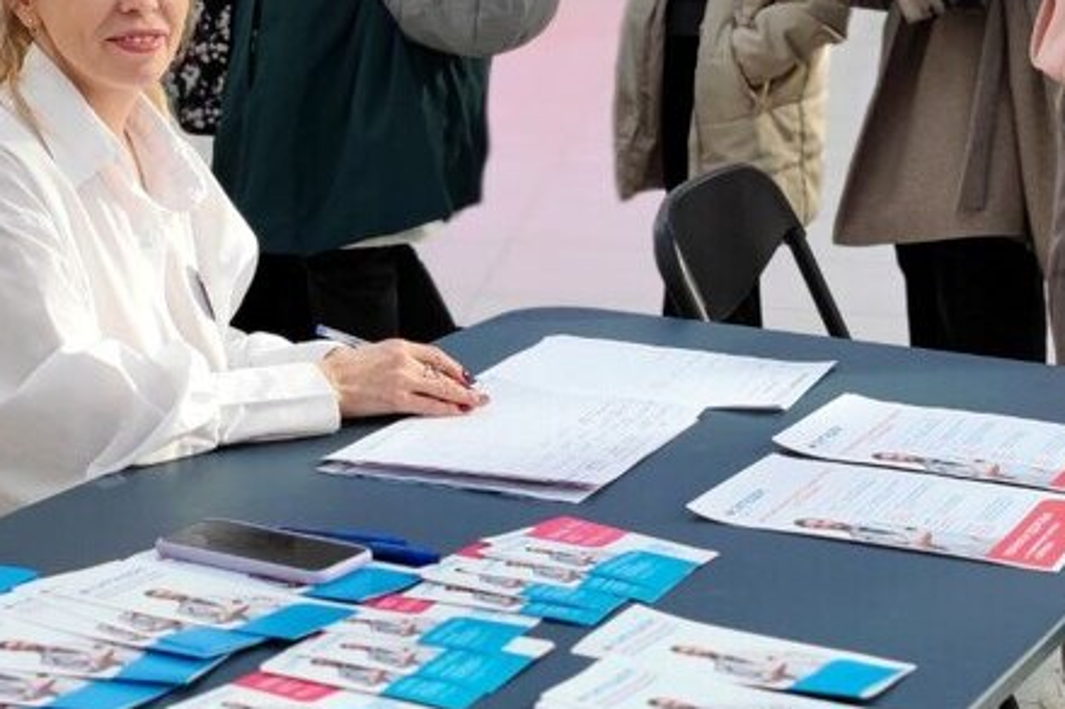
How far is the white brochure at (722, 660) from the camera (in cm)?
177.1
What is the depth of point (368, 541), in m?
1.978
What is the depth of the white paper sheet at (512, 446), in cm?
230.5
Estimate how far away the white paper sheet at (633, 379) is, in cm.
258.2
